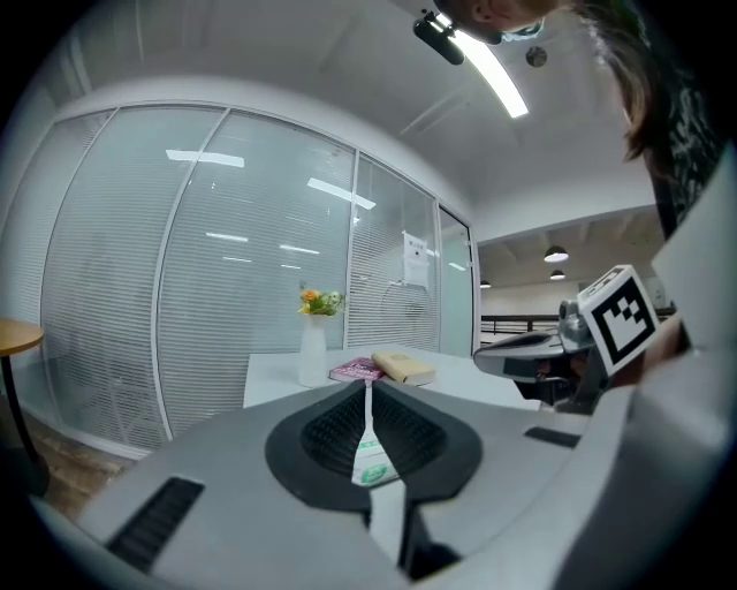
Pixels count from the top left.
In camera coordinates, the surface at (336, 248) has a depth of 1.137 m.
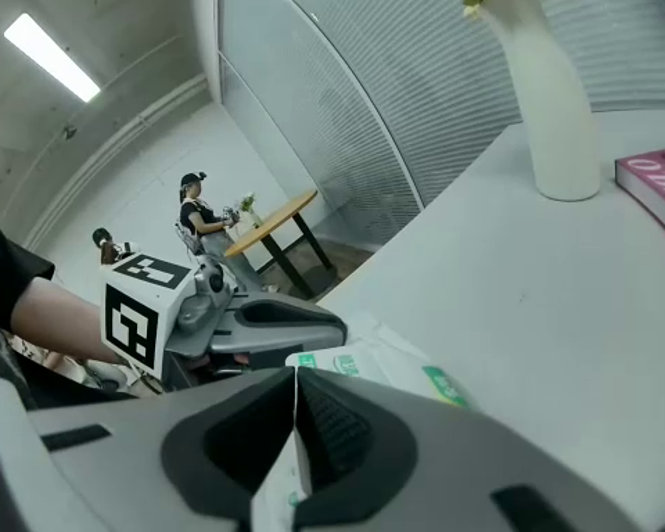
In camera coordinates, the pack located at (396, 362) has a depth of 0.123 m.
